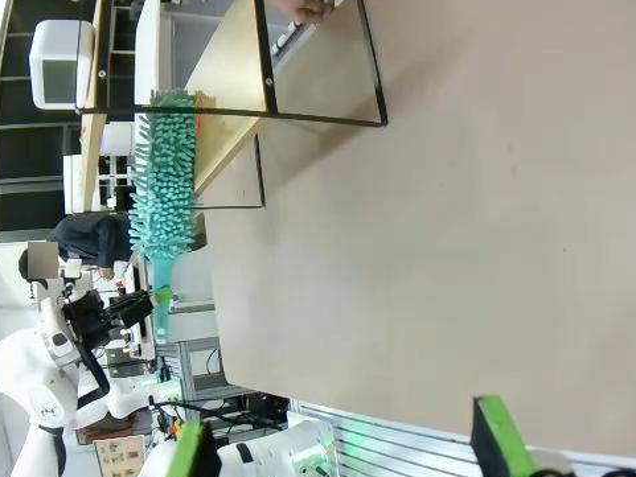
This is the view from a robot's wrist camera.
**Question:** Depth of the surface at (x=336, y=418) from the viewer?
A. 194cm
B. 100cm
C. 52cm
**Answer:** B

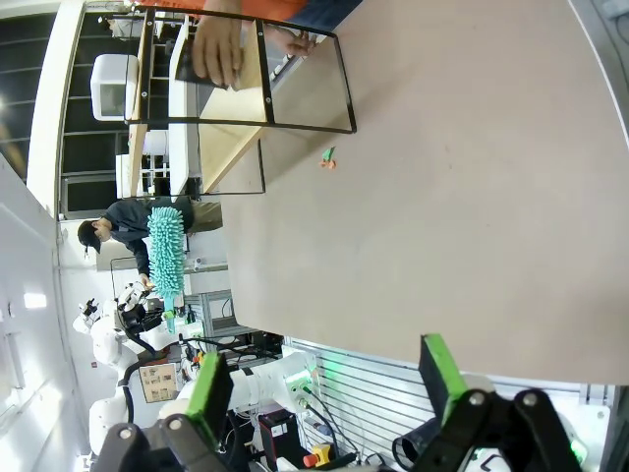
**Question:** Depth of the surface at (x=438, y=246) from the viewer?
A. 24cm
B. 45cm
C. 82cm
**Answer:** B

